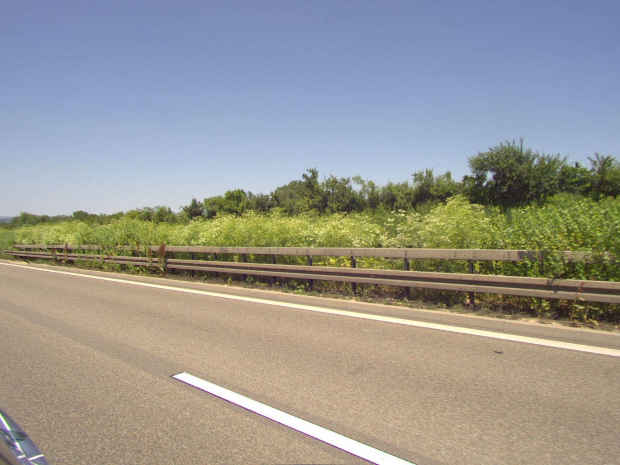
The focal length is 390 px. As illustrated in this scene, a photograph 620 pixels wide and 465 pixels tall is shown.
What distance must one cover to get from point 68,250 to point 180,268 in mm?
11272

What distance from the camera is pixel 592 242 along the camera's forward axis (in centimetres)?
576

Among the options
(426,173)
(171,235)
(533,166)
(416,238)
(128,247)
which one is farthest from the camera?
(426,173)

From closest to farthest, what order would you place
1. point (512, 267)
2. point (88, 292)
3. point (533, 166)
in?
point (512, 267), point (88, 292), point (533, 166)

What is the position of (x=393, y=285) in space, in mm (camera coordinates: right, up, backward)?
(1660, -1023, -7709)

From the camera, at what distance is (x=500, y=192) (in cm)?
3013

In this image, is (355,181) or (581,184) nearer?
(581,184)

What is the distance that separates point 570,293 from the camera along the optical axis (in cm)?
580

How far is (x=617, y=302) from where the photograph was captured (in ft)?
18.0

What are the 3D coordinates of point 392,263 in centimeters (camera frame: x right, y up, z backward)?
(210, -77, -984)

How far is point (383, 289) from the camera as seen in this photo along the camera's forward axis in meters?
8.79

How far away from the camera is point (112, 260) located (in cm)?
1616

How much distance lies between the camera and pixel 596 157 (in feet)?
85.1

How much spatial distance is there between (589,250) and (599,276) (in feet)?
2.90

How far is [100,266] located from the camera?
17030 mm

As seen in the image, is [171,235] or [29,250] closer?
[171,235]

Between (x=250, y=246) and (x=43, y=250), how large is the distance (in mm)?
19086

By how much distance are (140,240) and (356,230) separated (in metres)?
8.62

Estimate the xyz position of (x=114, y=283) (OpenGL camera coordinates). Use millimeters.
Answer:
(-6777, -1721, -13455)

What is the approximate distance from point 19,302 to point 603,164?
31.4m

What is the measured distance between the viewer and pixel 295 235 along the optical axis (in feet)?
33.7

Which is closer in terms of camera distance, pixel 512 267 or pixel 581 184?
pixel 512 267

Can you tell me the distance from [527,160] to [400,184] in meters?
11.1
